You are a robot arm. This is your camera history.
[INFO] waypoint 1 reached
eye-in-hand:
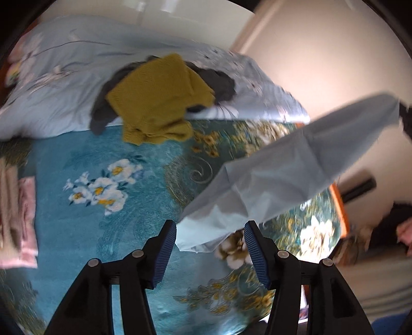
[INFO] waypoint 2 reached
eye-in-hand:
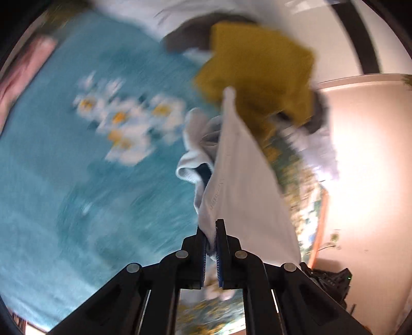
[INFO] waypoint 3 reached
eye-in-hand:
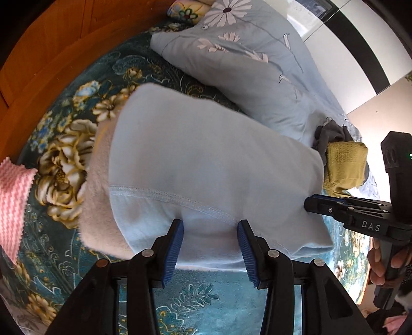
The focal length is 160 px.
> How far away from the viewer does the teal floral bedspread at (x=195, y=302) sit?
25.2cm
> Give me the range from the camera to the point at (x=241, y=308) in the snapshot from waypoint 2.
42.9cm
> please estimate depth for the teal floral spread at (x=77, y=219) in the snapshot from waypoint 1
27.5cm
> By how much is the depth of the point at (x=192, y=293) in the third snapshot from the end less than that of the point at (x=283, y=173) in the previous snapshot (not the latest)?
21.8cm
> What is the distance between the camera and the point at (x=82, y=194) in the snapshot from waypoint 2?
19.0cm
